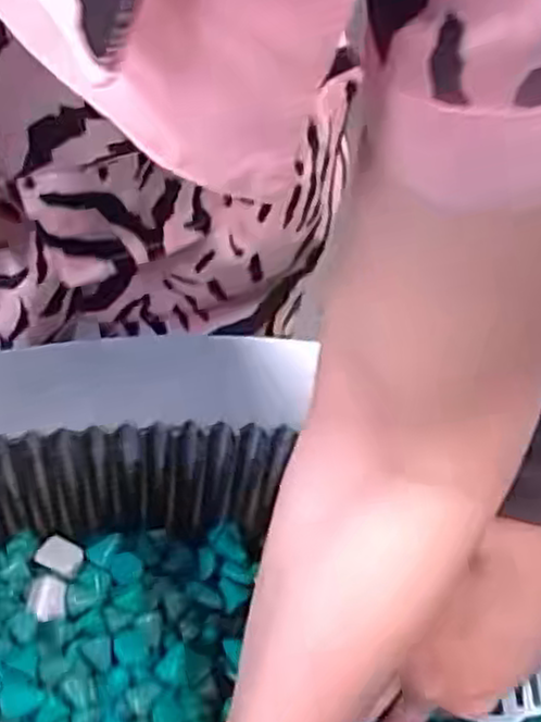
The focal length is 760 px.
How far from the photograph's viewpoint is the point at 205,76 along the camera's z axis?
15.0 centimetres

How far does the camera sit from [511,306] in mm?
211

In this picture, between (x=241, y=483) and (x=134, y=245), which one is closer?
(x=241, y=483)

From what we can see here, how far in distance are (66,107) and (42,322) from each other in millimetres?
296

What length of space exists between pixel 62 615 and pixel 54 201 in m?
0.228

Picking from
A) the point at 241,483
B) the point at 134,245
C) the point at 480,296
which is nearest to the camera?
the point at 480,296

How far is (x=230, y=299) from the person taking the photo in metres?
0.535

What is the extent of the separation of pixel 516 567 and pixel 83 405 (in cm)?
20.8

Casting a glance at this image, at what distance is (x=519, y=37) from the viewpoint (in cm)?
14.8

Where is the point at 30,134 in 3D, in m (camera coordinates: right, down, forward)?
(-0.084, -0.078, 0.263)

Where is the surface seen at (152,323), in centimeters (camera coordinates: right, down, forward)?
(-9.4, -2.8, 59.2)

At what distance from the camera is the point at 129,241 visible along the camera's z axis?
0.465 metres

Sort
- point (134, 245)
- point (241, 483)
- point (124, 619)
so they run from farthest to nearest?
point (134, 245) > point (241, 483) > point (124, 619)

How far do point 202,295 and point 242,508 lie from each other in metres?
0.158

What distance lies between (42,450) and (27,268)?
157mm

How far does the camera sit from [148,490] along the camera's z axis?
1.388 ft

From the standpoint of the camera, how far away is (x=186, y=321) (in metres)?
0.589

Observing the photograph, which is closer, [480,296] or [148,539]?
[480,296]

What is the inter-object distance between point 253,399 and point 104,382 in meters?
0.075

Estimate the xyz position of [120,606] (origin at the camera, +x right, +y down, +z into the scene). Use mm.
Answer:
(-81, 132, 392)

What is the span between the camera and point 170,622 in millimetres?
393

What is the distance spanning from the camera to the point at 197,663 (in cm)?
38.1
